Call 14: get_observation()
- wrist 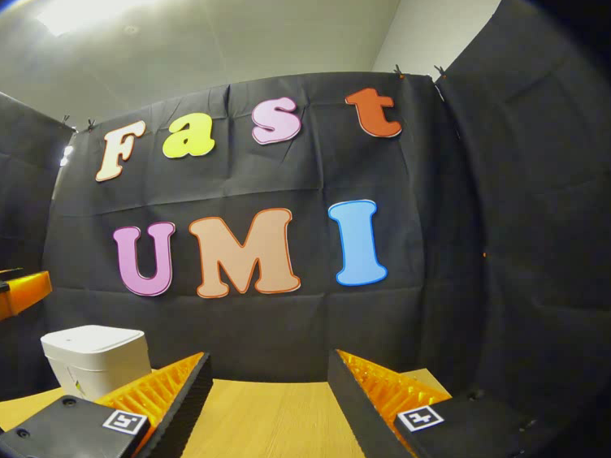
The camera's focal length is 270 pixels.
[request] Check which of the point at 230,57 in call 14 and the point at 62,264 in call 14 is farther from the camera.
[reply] the point at 230,57 in call 14
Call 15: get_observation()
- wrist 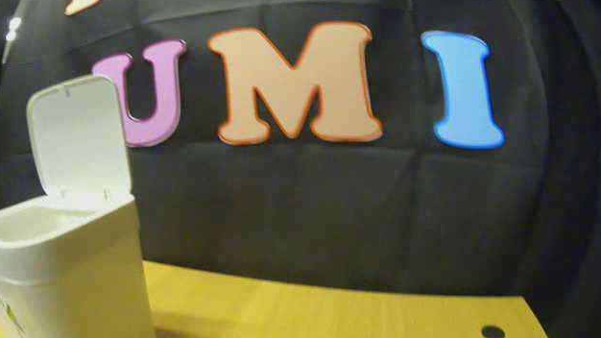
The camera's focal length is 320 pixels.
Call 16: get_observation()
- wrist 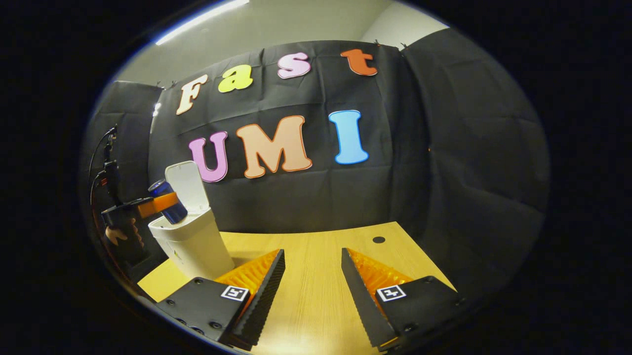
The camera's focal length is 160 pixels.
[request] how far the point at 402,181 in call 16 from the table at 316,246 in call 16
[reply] approx. 0.553m
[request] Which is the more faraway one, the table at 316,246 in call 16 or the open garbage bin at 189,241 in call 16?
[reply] the table
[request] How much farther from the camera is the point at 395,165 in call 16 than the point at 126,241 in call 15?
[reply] 0.422m
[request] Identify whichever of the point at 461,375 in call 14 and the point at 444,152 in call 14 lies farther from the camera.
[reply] the point at 444,152 in call 14
